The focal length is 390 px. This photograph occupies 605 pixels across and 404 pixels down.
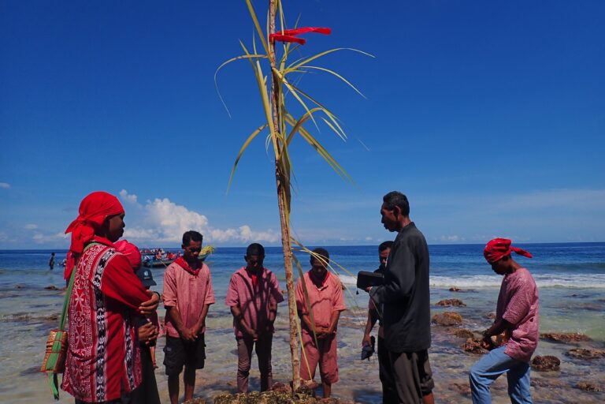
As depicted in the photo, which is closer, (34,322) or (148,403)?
(148,403)

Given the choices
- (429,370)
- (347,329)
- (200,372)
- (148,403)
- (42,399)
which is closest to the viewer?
(148,403)

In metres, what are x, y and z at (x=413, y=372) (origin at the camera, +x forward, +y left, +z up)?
(2.87, -0.82, -1.25)

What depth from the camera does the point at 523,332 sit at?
9.73 feet

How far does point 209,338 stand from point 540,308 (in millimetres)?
9841

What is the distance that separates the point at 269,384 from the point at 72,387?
7.95 ft

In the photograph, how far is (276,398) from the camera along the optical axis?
2.38 metres

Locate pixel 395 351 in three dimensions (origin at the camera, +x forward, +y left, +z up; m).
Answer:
(2.86, -0.68, -1.09)

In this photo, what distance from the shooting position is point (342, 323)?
31.4ft

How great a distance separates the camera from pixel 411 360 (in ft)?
9.41

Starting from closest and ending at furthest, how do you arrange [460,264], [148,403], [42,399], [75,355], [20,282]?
[75,355] → [148,403] → [42,399] → [20,282] → [460,264]

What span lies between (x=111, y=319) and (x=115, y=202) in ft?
2.14

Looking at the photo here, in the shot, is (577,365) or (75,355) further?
(577,365)

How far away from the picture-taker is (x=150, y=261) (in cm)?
3356

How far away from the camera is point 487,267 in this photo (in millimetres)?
32594

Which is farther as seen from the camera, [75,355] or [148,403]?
[148,403]

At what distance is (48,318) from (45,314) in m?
1.07

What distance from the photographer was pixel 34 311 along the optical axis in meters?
11.7

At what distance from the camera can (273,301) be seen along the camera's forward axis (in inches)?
163

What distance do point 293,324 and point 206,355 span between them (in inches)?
201

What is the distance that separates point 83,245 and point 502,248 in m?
2.98

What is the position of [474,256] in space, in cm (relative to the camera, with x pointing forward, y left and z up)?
(4944, -2170, -690)

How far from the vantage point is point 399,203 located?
119 inches
